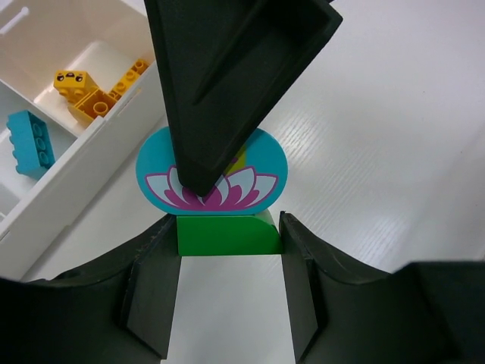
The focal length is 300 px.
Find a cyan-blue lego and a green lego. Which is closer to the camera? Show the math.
Cyan-blue lego: at (32, 153), depth ≈ 28.2 cm
Green lego: at (204, 235), depth ≈ 12.9 cm
Depths: 12.9 < 28.2
Closer to the camera: green lego
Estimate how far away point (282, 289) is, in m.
0.303
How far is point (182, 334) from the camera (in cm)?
28.8
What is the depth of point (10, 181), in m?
0.308
